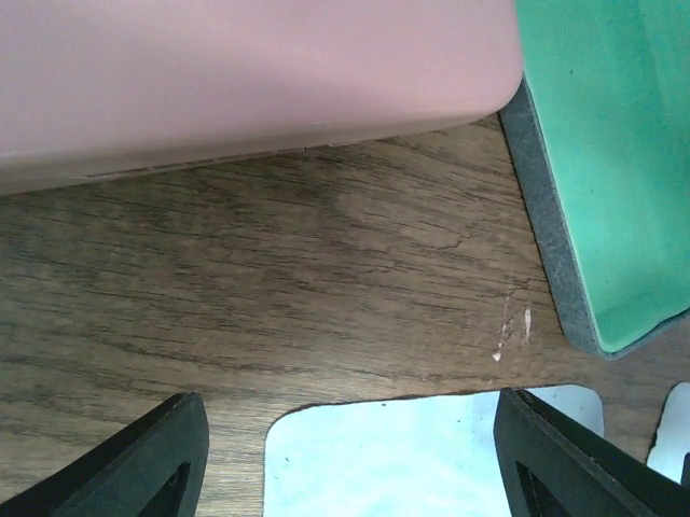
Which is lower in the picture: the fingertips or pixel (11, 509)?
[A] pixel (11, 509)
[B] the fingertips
[A] pixel (11, 509)

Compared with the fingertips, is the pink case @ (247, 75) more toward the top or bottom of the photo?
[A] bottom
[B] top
[B] top

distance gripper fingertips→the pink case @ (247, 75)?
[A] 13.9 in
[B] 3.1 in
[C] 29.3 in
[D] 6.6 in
[B] 3.1 in

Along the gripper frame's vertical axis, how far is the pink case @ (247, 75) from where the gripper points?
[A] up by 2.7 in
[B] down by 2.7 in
[A] up by 2.7 in

